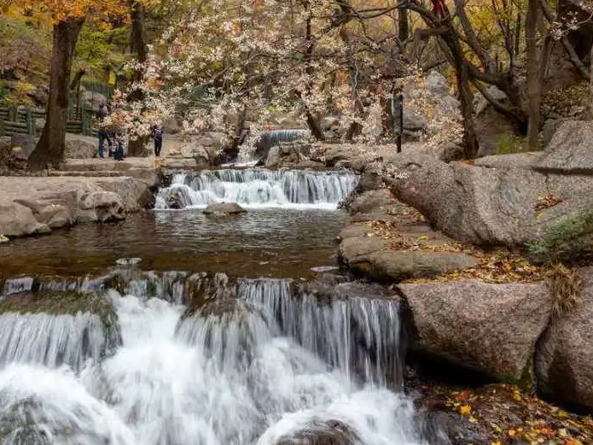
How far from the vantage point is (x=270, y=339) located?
6236 millimetres

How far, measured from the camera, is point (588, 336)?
5.19 metres

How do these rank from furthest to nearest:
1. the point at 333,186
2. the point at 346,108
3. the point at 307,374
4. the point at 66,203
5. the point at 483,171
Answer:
the point at 333,186 → the point at 66,203 → the point at 346,108 → the point at 483,171 → the point at 307,374

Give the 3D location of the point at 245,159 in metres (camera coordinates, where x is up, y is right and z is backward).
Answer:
(3.41, -2.79, -27.13)

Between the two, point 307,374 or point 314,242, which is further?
point 314,242

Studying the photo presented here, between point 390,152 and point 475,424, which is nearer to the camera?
point 475,424

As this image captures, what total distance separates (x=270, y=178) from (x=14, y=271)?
1033 centimetres

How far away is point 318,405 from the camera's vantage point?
221 inches

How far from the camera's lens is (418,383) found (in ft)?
19.4

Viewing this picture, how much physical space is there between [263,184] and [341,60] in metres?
9.10

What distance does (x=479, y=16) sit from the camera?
771 inches

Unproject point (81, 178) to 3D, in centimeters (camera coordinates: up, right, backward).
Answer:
(123, -608, -1389)

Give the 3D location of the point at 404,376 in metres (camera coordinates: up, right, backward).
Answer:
(-1.82, 1.27, -5.96)

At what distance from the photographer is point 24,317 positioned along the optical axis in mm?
6154

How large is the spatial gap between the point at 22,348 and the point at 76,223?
19.8ft

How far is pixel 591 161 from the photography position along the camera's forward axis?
6817 mm

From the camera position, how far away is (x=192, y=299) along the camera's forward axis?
6.69m

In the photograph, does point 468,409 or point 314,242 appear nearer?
point 468,409

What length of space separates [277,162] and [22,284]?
16899mm

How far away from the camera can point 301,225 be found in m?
12.0

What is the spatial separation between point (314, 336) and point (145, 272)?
8.66ft

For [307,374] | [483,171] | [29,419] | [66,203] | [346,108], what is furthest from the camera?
[66,203]

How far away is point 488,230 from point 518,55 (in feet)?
47.9
